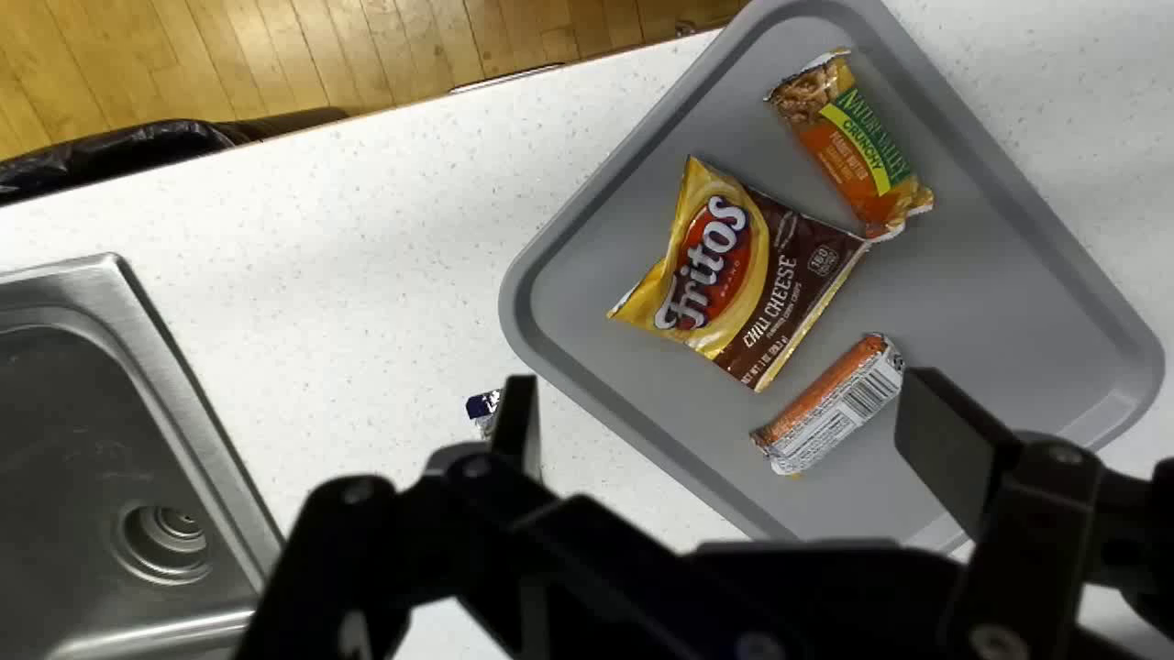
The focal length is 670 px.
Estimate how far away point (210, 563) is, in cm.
70.3
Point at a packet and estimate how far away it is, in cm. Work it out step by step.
Position in the image: (739, 287)
Edges: (701, 353), (777, 201)
Size in the image = sqrt((777 - 701)^2 + (353 - 201)^2) = 170 px
True size ≈ 11.5 cm
Distance = focal length * true size / size in the image = 670 * 11.5 / 170 = 45.3 cm
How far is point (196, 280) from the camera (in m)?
0.453
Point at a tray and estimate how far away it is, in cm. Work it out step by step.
Position in the image: (1001, 310)
Edges: (648, 455), (1007, 159)
Size in the image = sqrt((1007 - 648)^2 + (455 - 159)^2) = 465 px
True size ≈ 30.1 cm
Distance = focal length * true size / size in the image = 670 * 30.1 / 465 = 43.4 cm
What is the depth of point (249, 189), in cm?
42.8
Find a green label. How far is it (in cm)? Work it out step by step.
Position in the image: (849, 113)
Edges: (836, 97), (898, 183)
Size in the image = sqrt((898 - 836)^2 + (183 - 97)^2) = 106 px
True size ≈ 6.5 cm
Distance = focal length * true size / size in the image = 670 * 6.5 / 106 = 41.1 cm
